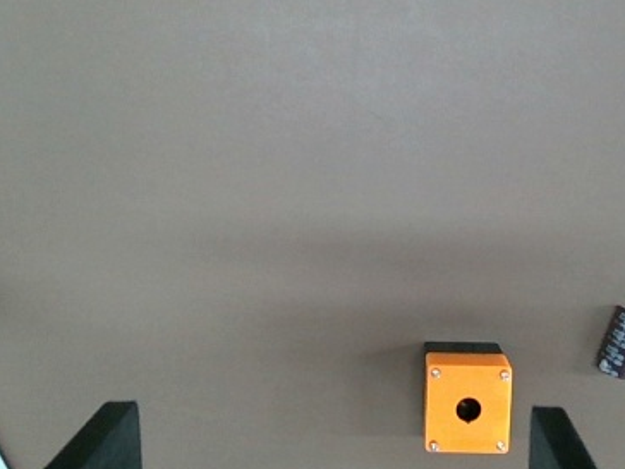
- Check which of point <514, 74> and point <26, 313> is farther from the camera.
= point <26, 313>
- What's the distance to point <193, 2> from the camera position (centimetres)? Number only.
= 59.6
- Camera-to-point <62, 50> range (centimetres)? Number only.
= 61.8
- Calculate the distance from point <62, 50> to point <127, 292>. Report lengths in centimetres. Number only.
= 23.1
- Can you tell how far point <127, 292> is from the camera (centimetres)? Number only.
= 65.3
